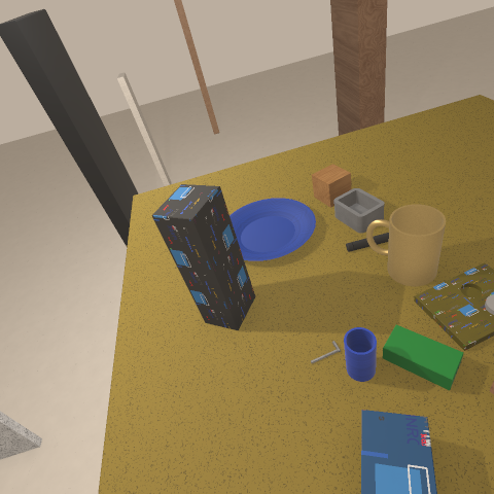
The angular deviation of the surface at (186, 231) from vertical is 0 degrees.
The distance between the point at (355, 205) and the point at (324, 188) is 7 cm.
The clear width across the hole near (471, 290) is 3 cm.
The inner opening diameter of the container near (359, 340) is 3 cm.
